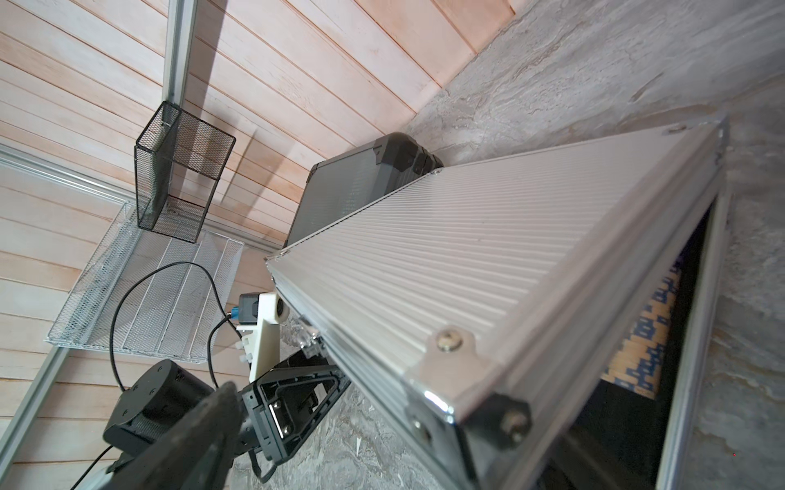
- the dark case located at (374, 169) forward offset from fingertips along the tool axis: 274 mm
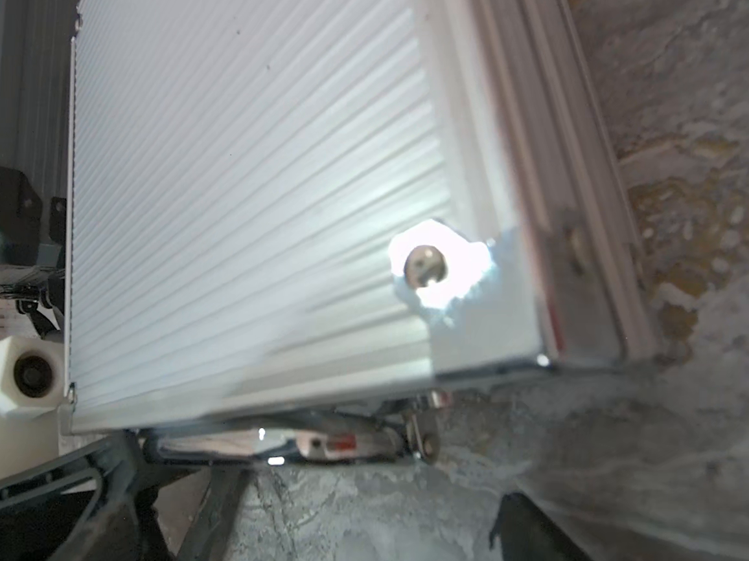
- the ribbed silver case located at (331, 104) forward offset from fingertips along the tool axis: 24 mm
